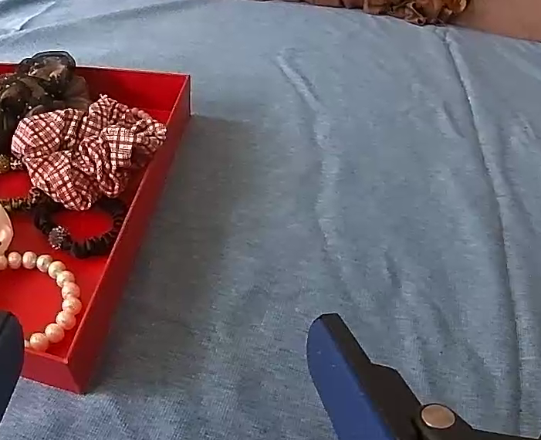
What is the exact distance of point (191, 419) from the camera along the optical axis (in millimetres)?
200

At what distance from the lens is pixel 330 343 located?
107 millimetres

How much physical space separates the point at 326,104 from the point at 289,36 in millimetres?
125

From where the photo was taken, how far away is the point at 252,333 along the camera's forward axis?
0.238 metres

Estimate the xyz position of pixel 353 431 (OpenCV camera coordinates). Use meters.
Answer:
(0.018, 0.042, 0.089)

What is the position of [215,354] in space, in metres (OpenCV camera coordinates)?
(-0.025, 0.066, 0.226)

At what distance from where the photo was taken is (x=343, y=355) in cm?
10.1

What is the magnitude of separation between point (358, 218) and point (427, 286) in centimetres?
6.4

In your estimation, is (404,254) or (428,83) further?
(428,83)

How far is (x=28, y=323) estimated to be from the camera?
0.710 feet

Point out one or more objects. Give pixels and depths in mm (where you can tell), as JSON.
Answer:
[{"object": "red checked scrunchie", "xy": [88, 145], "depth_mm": 257}, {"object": "red tray", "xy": [150, 161], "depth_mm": 267}, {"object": "black hair tie", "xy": [88, 228]}, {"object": "pearl bracelet", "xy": [51, 285]}]

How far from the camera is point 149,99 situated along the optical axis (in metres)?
0.351

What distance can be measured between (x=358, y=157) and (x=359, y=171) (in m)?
0.015

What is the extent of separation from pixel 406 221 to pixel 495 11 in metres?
0.425

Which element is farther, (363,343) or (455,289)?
(455,289)

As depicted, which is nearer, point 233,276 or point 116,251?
point 116,251

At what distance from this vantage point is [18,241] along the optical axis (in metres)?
0.251

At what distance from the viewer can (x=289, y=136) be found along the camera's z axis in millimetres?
353
